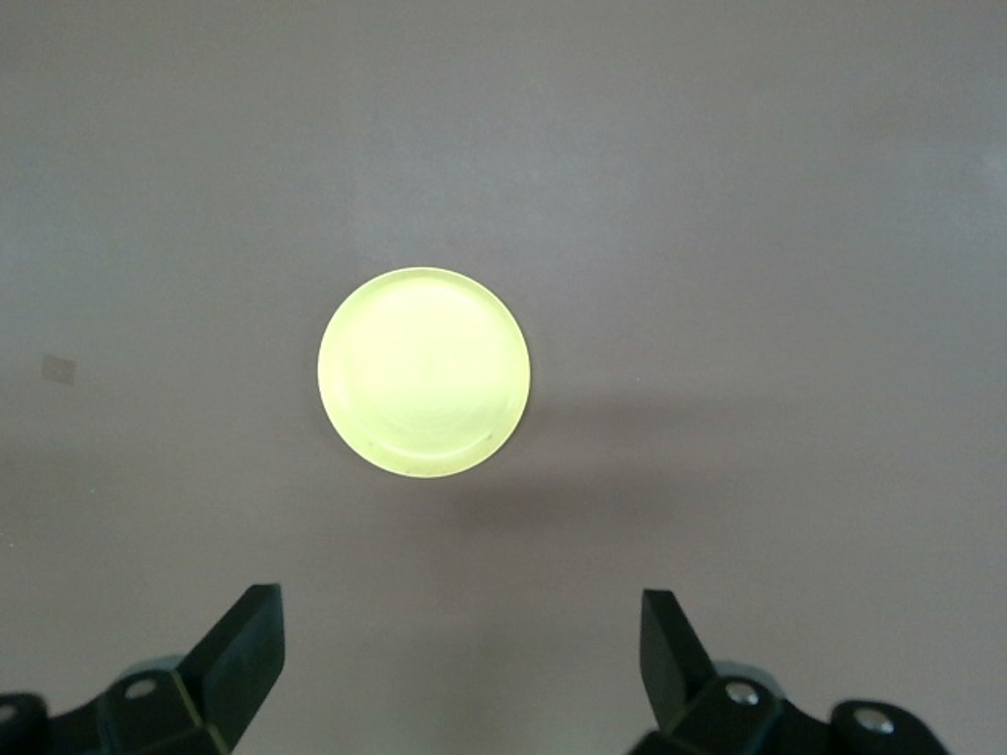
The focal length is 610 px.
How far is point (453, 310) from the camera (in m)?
0.536
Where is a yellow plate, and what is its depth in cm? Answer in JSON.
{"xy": [425, 368], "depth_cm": 54.3}
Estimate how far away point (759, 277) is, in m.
0.532
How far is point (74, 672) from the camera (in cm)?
59.3
